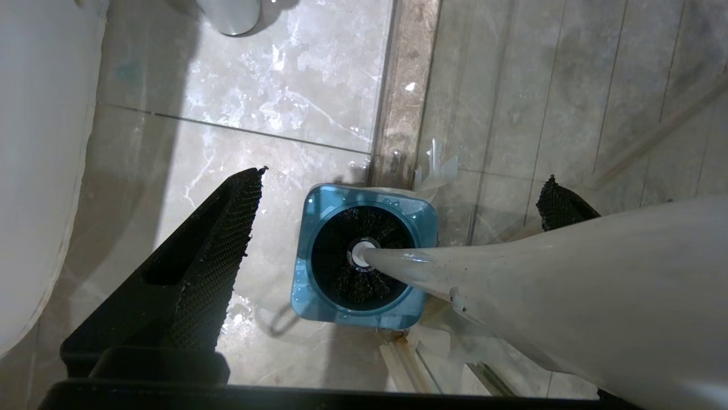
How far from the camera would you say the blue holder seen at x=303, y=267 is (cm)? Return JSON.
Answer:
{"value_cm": 26.5}
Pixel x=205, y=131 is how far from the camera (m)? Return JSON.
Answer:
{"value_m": 0.422}
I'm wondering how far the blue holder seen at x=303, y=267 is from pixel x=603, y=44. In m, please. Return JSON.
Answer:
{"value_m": 0.503}
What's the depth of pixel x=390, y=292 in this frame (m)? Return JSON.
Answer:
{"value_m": 0.279}
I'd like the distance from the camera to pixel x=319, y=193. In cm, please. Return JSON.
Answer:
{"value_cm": 27.5}
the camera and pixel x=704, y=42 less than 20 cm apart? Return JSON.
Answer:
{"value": false}
